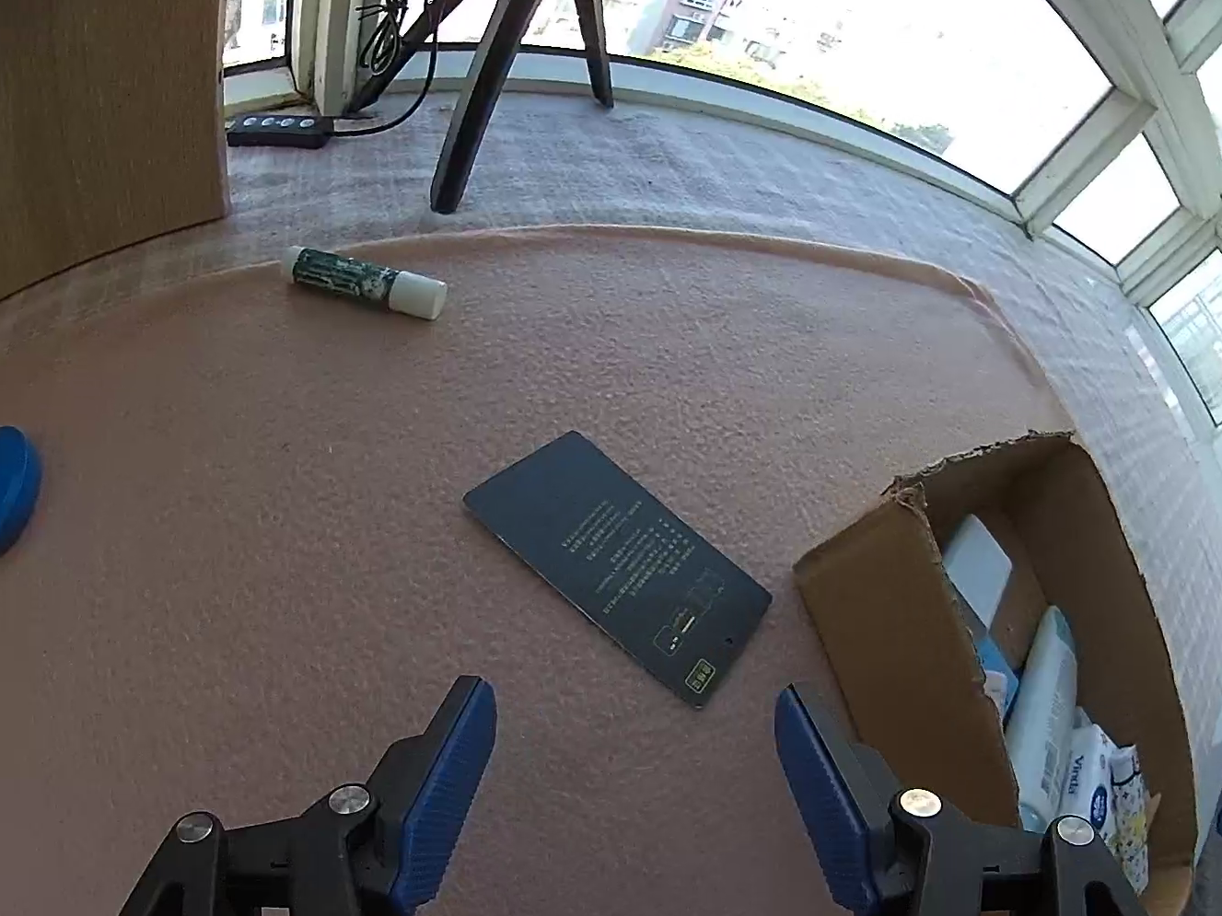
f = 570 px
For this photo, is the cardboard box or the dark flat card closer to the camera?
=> cardboard box
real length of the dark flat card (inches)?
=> 3.9
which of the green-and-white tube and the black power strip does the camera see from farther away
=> black power strip
